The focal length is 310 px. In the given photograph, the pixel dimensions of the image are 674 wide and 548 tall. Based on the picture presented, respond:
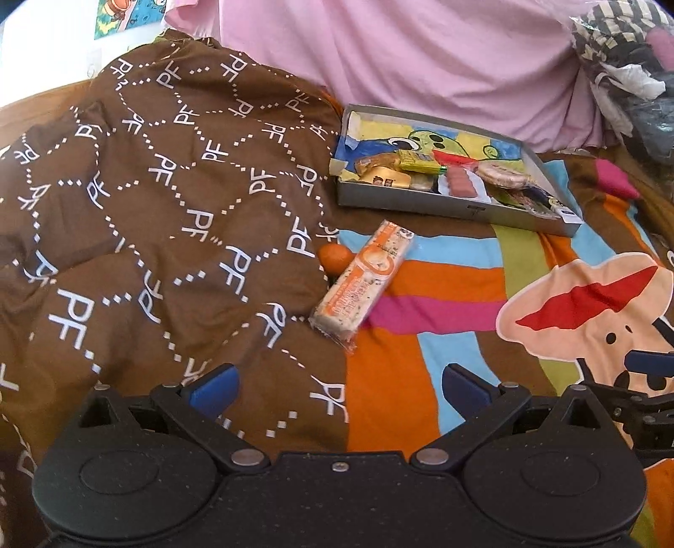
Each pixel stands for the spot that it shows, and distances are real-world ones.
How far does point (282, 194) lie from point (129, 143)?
16.7 cm

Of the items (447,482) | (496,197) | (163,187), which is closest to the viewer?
(447,482)

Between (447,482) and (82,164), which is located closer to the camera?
(447,482)

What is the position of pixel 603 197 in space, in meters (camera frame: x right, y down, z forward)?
(0.446, -0.156, 0.375)

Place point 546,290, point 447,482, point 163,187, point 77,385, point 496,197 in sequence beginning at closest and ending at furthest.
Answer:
point 447,482
point 77,385
point 163,187
point 546,290
point 496,197

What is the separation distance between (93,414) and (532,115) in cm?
75.6

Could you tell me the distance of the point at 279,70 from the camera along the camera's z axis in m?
0.384

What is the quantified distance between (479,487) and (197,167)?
33.0cm

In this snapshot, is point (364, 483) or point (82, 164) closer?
point (364, 483)

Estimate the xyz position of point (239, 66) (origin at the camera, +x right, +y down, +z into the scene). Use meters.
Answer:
(-0.118, -0.262, 0.286)

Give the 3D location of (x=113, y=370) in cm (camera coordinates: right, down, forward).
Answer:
(-12.5, 4.4, 13.7)

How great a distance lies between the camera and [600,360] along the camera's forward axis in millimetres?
246

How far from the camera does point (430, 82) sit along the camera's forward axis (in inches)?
18.28

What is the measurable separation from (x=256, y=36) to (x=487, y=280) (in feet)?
1.747

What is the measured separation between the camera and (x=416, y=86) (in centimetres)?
47.0

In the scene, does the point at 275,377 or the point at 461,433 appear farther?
the point at 275,377

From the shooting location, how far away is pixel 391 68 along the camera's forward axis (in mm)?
452

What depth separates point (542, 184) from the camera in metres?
0.433

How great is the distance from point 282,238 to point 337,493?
23.6 centimetres

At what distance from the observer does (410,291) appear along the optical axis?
29.7 cm

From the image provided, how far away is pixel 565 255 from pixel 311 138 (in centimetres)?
36.3

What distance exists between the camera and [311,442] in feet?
0.559

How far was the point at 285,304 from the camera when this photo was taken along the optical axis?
0.793 ft
